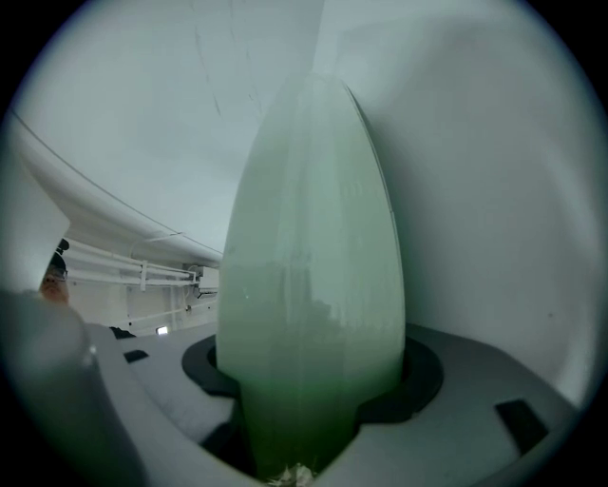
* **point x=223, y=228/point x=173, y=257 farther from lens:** point x=173, y=257
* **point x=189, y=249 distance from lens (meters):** 2.03
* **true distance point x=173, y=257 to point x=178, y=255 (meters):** 0.33
